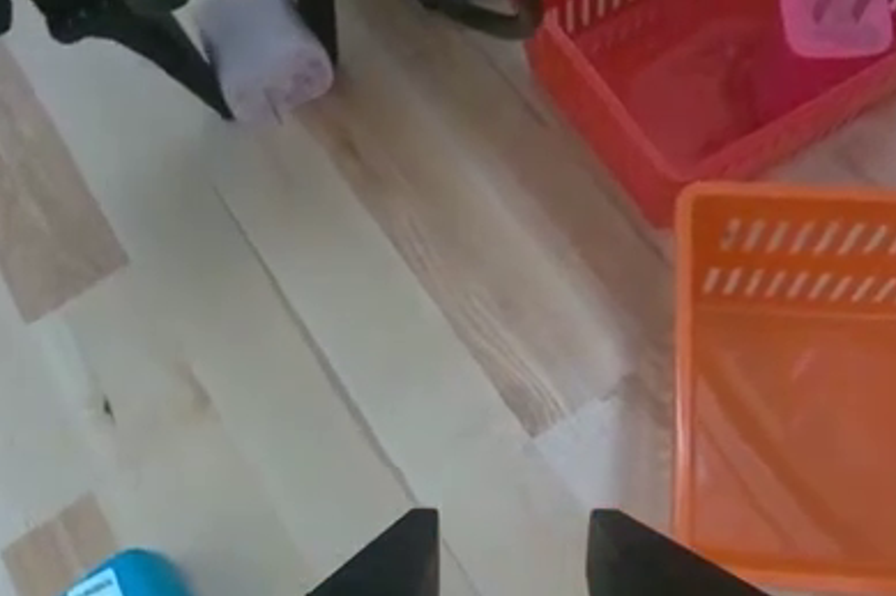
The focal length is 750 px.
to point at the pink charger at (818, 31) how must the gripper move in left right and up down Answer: right 114 mm, then up 87 mm
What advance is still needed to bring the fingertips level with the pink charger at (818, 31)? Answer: 182 mm
